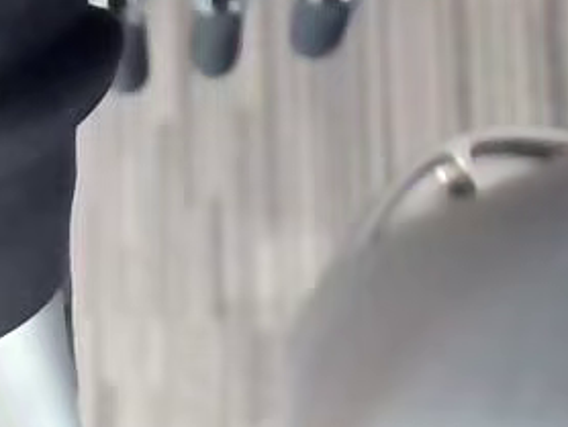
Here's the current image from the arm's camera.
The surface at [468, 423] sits 14.3 centimeters from the camera.
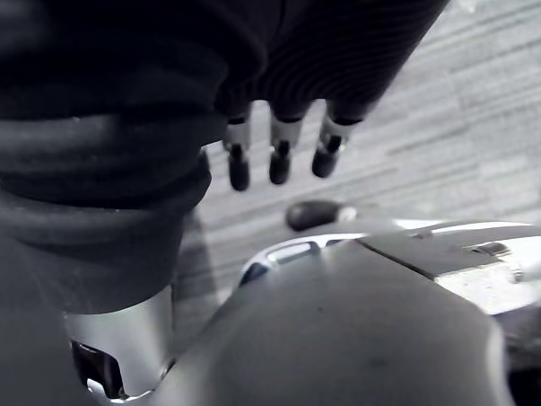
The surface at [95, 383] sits 9.3 centimeters from the camera.
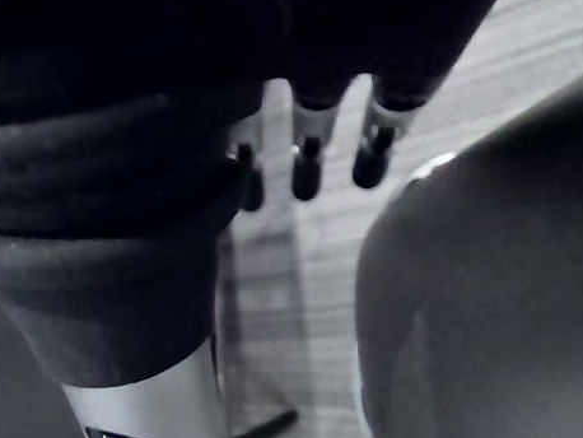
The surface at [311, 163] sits 17.6 centimeters from the camera.
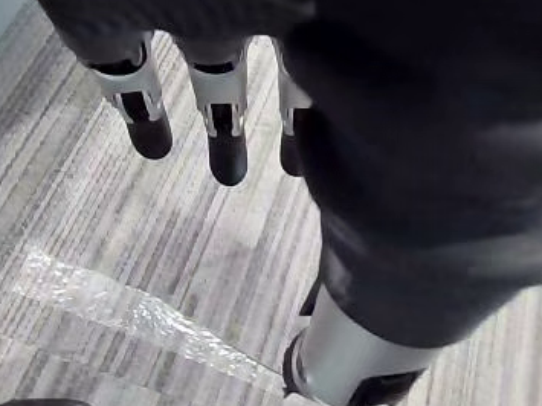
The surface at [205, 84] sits 16.7 centimeters from the camera.
